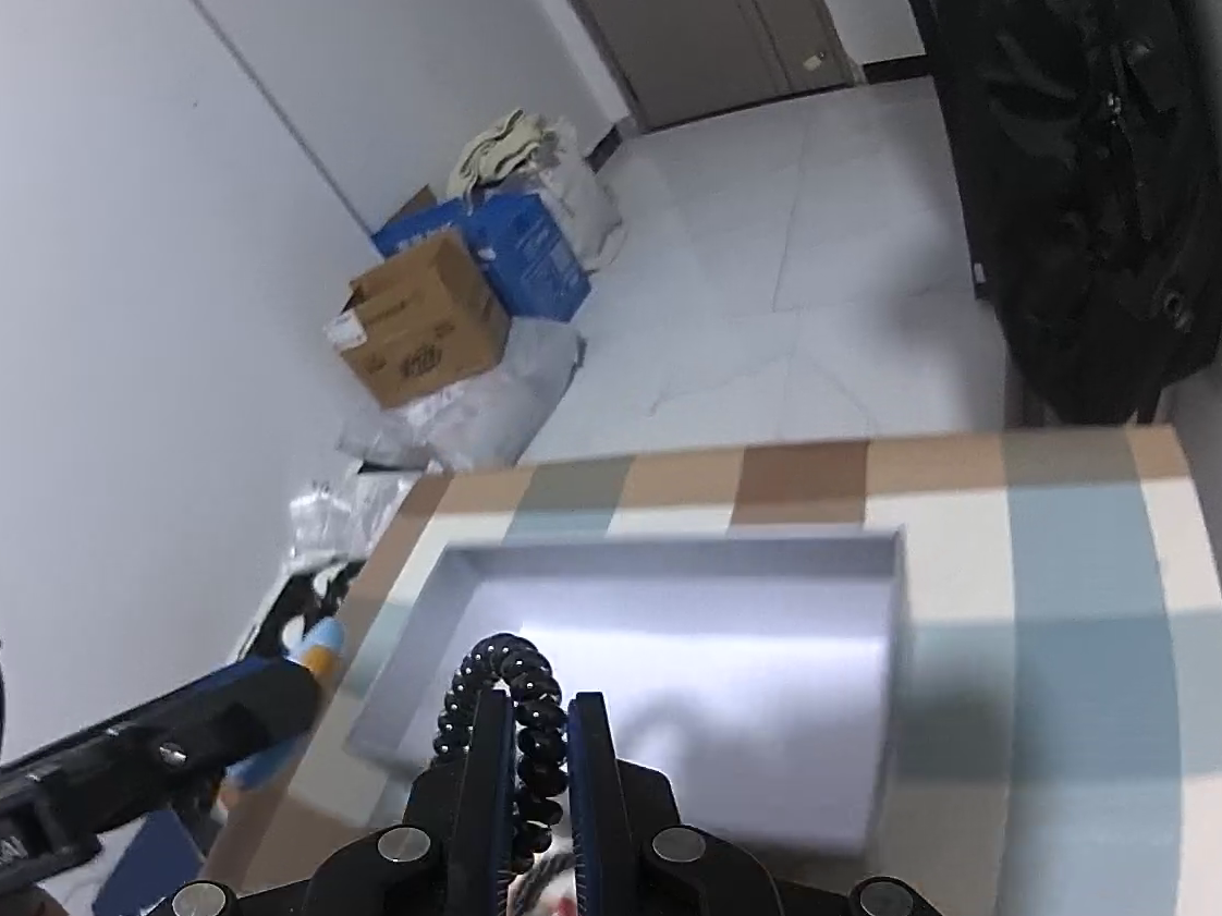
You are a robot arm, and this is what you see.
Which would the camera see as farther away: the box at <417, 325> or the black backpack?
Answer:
the box
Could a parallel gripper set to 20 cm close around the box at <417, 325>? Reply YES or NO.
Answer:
NO
